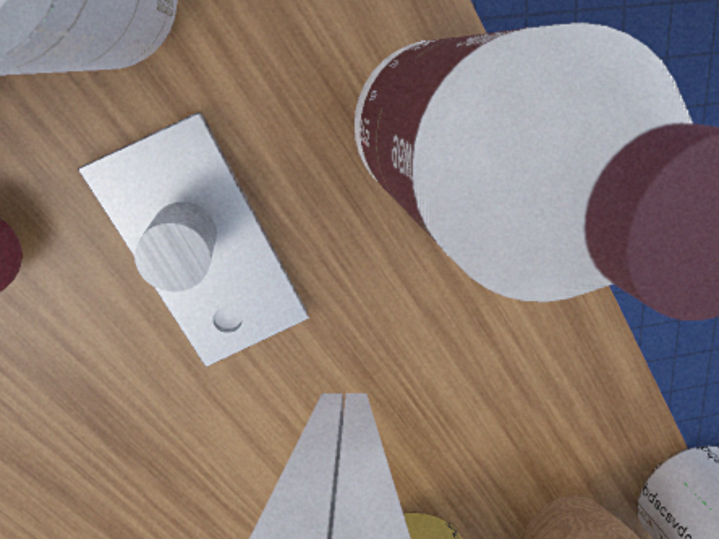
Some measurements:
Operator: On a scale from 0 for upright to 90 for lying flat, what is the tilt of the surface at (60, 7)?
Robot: 1°
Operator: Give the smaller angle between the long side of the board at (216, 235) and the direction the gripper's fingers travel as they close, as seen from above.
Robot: 68°
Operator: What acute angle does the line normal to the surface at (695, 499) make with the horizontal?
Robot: 0°
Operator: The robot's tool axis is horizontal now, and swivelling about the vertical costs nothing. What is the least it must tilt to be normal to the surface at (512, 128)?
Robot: 30°
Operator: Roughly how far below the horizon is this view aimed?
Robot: 69°
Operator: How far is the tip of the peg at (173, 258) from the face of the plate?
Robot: 3 cm
